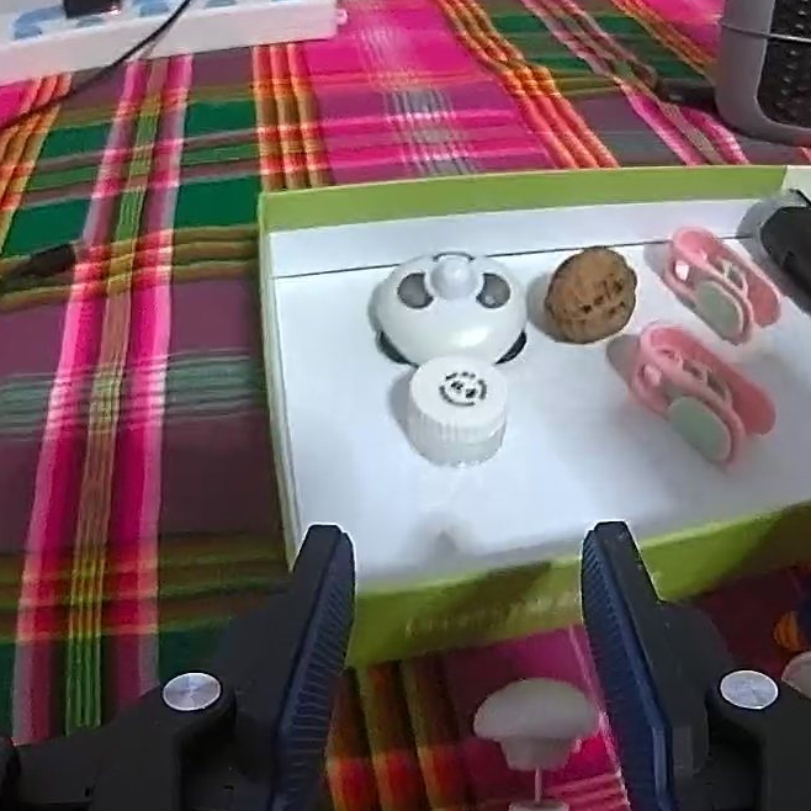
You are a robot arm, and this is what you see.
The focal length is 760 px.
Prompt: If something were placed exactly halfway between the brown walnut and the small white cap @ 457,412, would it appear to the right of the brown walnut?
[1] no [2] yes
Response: 1

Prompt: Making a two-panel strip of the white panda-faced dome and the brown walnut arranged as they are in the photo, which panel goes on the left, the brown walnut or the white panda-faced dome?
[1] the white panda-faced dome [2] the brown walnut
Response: 1

